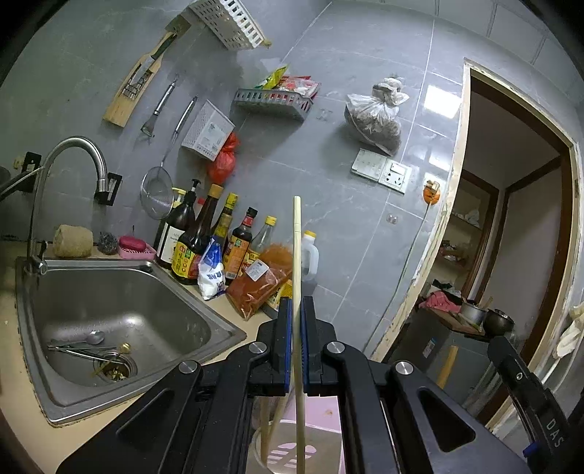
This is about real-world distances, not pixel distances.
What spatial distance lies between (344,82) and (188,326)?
0.893 m

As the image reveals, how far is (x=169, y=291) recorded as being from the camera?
1.536 feet

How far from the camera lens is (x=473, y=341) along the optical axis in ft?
2.417

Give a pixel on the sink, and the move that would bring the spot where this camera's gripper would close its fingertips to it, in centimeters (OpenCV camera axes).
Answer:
[109, 309], offset (-44.9, 12.0, 26.4)

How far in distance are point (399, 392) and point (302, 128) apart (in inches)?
29.74

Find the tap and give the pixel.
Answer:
(76, 141)

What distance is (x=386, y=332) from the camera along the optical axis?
1.868 ft

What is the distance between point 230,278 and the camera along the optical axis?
0.650m

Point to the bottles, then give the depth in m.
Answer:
[204, 244], 0.522 m

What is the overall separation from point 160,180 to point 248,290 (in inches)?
16.08

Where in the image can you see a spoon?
(95, 337)

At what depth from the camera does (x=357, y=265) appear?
0.599 metres

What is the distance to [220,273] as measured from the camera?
556 millimetres

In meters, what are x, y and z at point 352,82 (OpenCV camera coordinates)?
(0.209, -0.582, 0.619)

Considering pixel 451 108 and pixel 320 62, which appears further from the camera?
pixel 320 62

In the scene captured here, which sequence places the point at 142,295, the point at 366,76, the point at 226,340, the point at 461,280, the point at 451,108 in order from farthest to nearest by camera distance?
the point at 461,280, the point at 366,76, the point at 451,108, the point at 142,295, the point at 226,340

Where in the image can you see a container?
[292, 449]

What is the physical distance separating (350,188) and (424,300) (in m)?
1.381

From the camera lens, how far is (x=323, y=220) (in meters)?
0.635

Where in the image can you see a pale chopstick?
(297, 255)

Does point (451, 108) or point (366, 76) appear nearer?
point (451, 108)

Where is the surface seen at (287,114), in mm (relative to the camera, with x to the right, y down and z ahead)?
(-18, -433, 646)

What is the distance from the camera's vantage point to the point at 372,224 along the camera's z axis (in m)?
0.591
